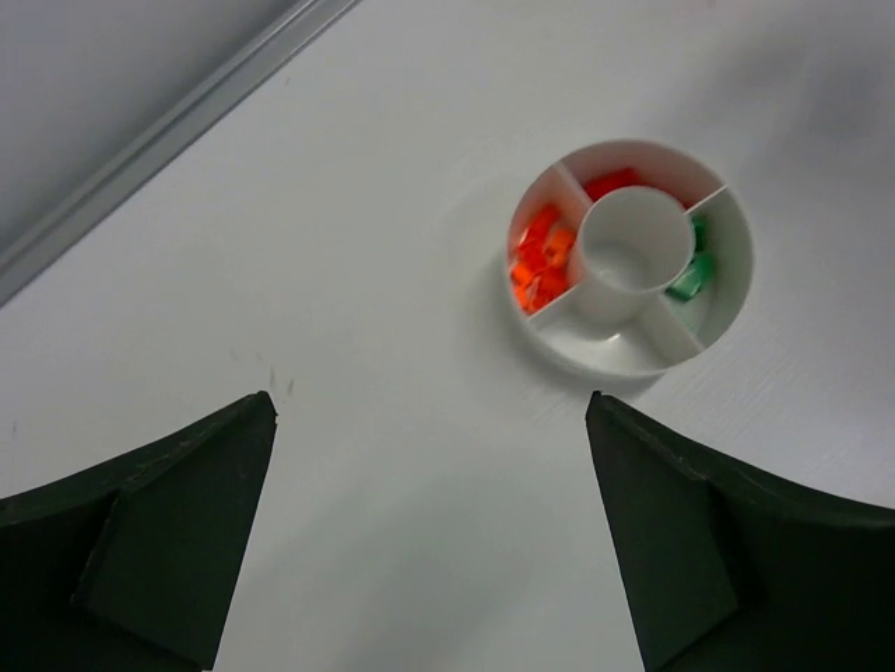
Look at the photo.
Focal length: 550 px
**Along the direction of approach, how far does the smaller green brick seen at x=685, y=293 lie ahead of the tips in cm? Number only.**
17.4

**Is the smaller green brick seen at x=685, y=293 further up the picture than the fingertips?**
yes

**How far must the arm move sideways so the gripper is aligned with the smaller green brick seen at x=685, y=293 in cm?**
right by 16.4

